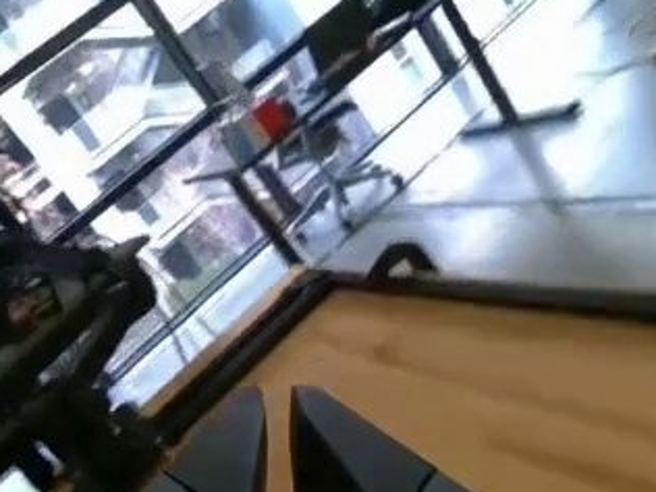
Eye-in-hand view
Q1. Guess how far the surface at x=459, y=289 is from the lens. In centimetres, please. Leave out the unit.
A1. 71.1

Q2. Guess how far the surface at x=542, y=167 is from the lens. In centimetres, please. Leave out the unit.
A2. 297.2

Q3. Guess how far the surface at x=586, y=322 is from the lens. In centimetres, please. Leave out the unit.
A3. 57.6

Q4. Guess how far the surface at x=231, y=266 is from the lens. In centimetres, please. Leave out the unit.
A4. 375.7

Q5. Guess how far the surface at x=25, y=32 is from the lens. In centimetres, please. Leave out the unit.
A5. 346.5

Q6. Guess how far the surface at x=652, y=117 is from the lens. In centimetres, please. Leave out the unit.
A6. 277.3

